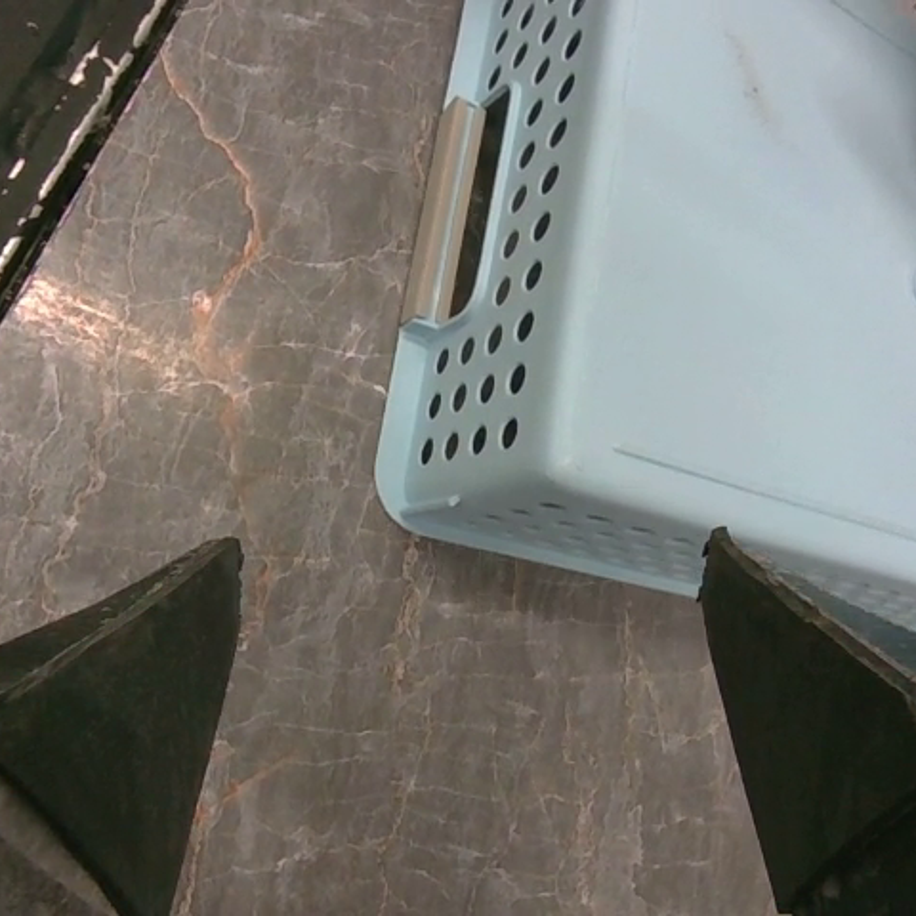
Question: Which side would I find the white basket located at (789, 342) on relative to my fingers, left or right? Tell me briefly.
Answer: Hmm, right.

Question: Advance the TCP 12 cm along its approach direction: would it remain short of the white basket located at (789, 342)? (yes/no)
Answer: No.

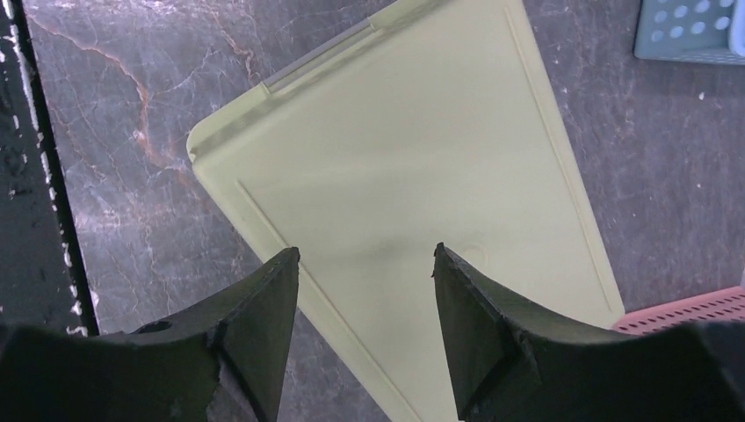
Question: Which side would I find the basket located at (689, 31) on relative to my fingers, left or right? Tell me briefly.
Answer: Hmm, right.

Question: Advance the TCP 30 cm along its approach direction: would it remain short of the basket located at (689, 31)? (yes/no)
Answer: No.

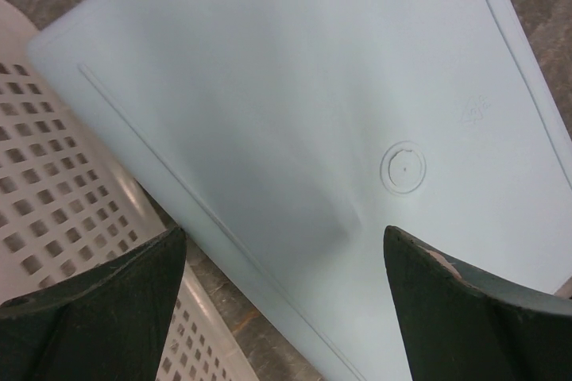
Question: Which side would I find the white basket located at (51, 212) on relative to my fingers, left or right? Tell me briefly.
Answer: Hmm, left.

